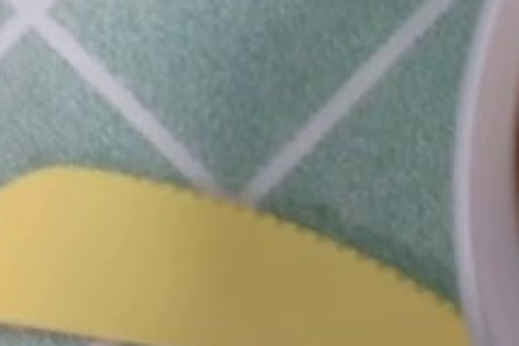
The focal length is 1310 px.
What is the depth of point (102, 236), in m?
0.18
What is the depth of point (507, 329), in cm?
13.7
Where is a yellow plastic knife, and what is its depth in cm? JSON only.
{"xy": [72, 249], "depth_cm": 18.2}
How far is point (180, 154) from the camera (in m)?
0.19
